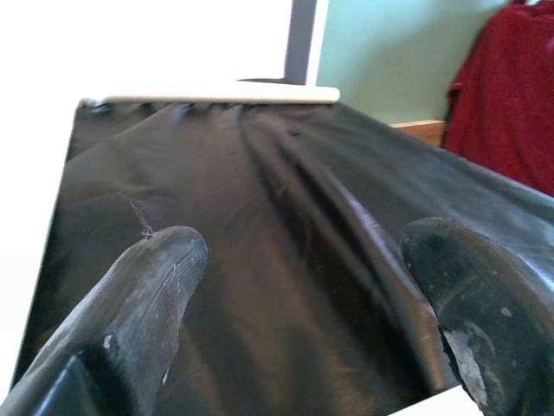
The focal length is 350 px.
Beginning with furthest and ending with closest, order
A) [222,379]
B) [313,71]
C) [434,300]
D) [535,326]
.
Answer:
[313,71]
[222,379]
[434,300]
[535,326]

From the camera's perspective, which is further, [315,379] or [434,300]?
[315,379]

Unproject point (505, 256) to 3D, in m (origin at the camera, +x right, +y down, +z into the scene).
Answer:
(0.047, 0.011, 0.071)

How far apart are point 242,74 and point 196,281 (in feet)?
2.33

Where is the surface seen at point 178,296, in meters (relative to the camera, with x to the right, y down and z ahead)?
(-0.022, 0.021, 0.080)

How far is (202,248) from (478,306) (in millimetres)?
68

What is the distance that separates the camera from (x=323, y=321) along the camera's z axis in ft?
0.72

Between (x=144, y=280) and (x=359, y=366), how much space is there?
161 mm

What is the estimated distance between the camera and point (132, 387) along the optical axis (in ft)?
0.20

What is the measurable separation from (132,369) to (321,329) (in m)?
0.17

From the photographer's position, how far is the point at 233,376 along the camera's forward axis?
7.05 inches

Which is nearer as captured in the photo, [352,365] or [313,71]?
[352,365]

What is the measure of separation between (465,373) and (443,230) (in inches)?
1.25

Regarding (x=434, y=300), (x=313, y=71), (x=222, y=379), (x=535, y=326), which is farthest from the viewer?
(x=313, y=71)

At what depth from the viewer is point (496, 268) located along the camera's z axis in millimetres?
69

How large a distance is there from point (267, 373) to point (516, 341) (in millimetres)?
145

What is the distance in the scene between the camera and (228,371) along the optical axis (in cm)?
18.1

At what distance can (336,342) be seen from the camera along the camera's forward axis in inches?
8.05

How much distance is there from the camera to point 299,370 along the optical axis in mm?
186

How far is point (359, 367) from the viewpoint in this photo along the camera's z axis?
7.50 inches

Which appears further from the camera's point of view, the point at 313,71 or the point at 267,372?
the point at 313,71

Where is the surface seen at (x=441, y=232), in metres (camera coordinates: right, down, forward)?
(0.041, 0.007, 0.085)

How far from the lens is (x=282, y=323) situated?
8.45 inches
